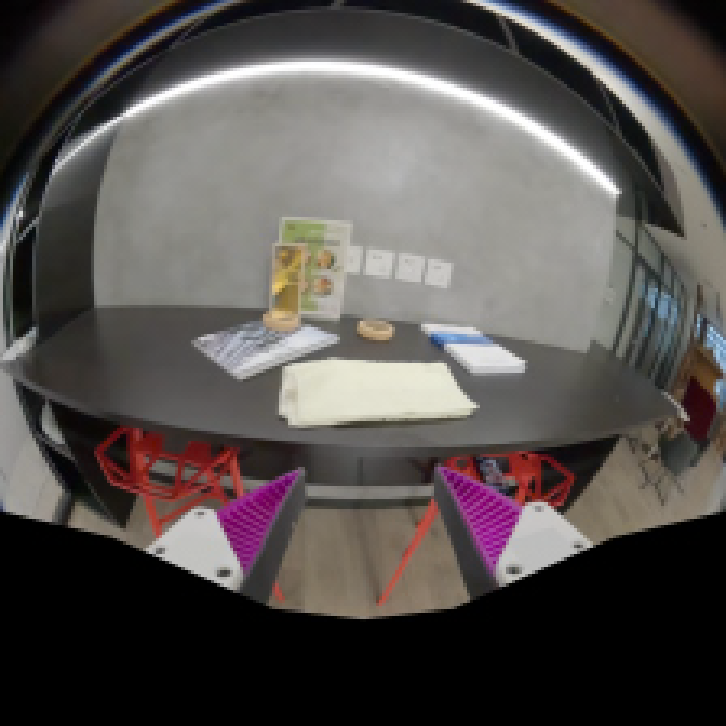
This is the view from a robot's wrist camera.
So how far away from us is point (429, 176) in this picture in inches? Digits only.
29.8
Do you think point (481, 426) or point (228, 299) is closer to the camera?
point (481, 426)
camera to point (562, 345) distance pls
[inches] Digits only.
42.8
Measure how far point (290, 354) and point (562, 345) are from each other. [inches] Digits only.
47.0
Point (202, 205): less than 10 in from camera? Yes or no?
no
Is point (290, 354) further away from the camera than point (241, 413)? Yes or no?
yes
